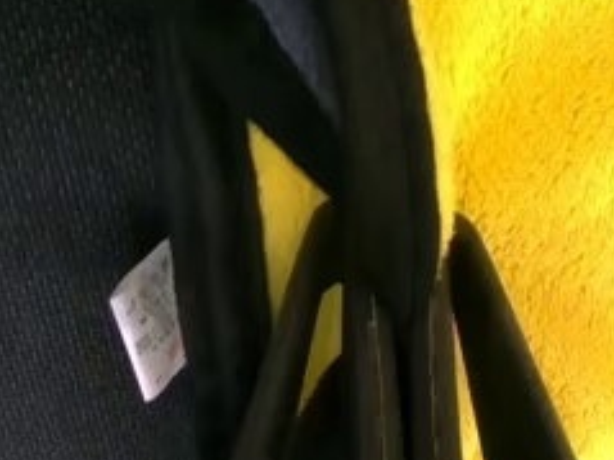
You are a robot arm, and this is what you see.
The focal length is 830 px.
Input: In this picture, how far from the camera is the small white tag near (x=150, y=322)?
(A) 6.7 centimeters (B) 1.6 centimeters (C) 3.3 centimeters (D) 13.8 centimeters
Output: D
Input: Along the viewing direction, how far away is the point at (x=245, y=281)?
(A) 13.7 centimeters (B) 47.8 centimeters (C) 7.3 centimeters (D) 25.5 centimeters
Output: A
Input: How far away does the point at (x=466, y=93) sit from the point where this was shot?
(A) 6.6 centimeters (B) 13.3 centimeters
Output: B
Input: how far away is the point at (x=273, y=127) from the camera in this shot
(A) 12.4 centimeters (B) 8.7 centimeters
Output: A
Input: Give the depth of the point at (x=86, y=363) relative to the camera.
(A) 14.1 centimeters (B) 25.5 centimeters
Output: A
Input: depth of the point at (x=235, y=119)
(A) 12.9 centimeters (B) 6.6 centimeters
Output: A
Input: the camera and the point at (x=507, y=65) more than 10 centimeters apart?
(A) No (B) Yes
Output: B
Input: Work out how far the point at (x=253, y=283) is from the camera's viewpoint.
(A) 25.8 centimeters (B) 48.9 centimeters (C) 13.7 centimeters (D) 7.2 centimeters
Output: C
